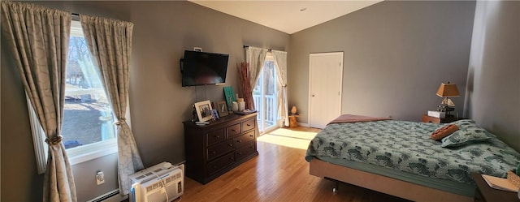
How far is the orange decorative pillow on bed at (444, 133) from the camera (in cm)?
247.7
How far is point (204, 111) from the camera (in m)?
3.148
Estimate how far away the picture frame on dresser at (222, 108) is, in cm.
351.0
